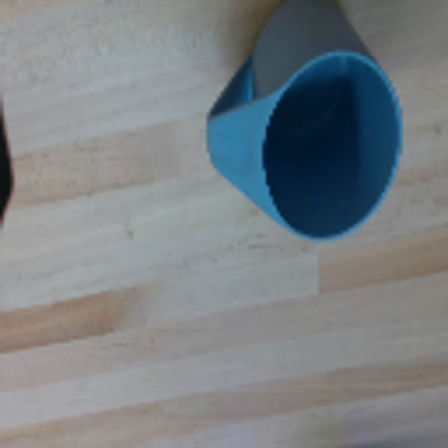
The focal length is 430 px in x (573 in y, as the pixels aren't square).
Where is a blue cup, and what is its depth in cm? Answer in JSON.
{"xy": [309, 127], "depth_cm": 33.2}
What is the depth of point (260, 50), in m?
0.284
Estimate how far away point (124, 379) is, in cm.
43.2
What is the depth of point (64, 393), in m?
0.436
